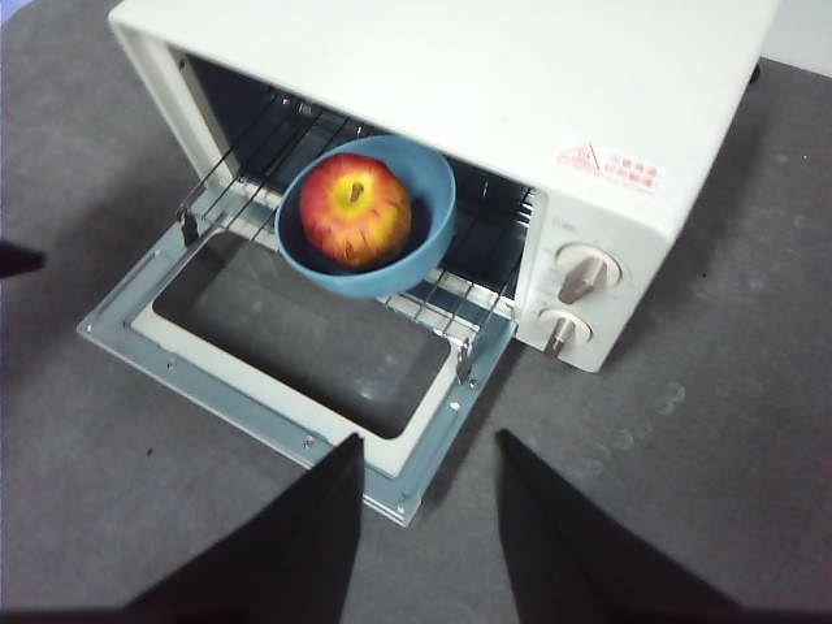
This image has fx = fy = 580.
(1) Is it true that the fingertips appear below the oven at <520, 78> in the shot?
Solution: Yes.
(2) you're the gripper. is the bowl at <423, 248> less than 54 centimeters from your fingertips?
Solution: Yes
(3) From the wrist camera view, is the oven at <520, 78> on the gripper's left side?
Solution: No
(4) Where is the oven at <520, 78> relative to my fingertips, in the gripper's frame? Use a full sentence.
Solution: The TCP reaches the oven at <520, 78> after a tool-frame translation of 5.0 centimeters to the right, 7.4 centimeters up and 23.6 centimeters forward.
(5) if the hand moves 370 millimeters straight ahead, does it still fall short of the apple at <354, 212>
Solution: No
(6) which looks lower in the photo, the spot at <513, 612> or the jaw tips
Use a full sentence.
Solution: In the photo, the spot at <513, 612> appears lower than the jaw tips.
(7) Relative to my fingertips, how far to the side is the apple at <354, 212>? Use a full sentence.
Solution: The arm's lateral step to align the jaws with the apple at <354, 212> is 4.4 centimeters to the left.
